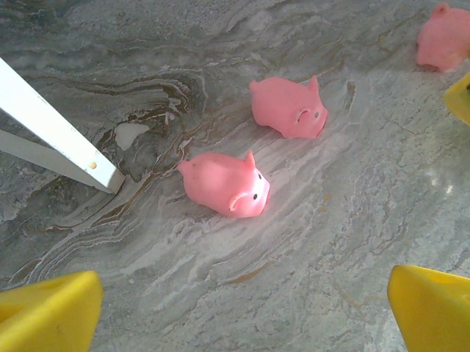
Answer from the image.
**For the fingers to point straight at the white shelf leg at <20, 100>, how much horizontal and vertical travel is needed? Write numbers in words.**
Three inches to the left and two inches up

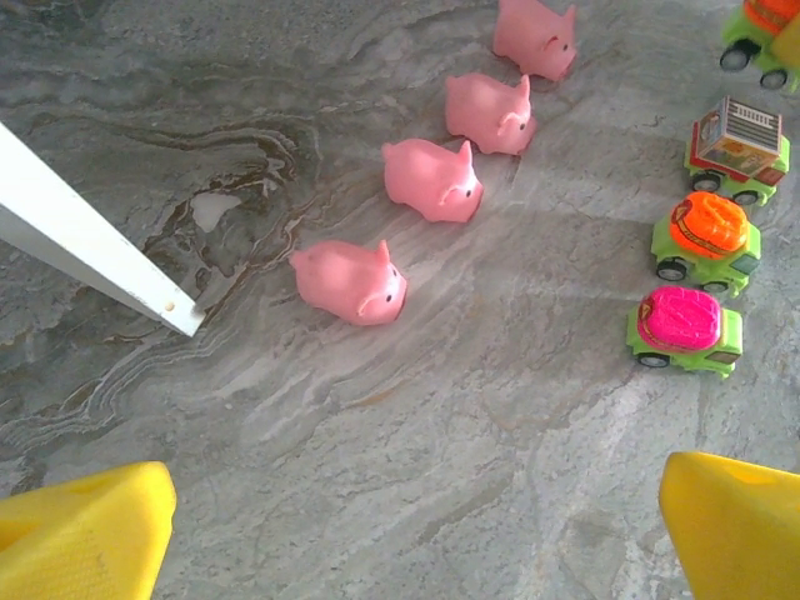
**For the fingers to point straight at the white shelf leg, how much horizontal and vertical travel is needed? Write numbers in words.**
Three inches to the left and two inches up

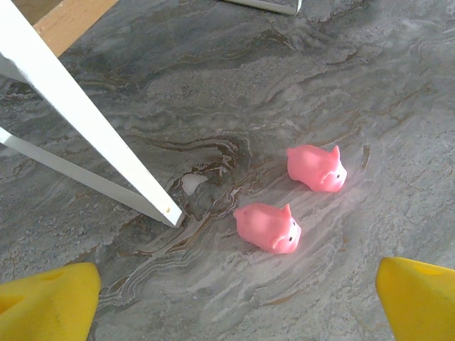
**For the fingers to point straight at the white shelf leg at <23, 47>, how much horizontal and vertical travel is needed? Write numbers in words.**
Two inches to the left and three inches up

